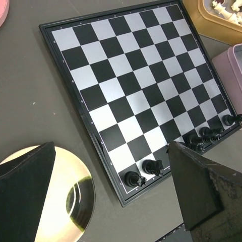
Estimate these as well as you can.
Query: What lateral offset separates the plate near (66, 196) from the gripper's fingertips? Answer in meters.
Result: 0.065 m left
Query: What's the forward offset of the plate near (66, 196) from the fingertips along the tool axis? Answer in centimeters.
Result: 2.1 cm
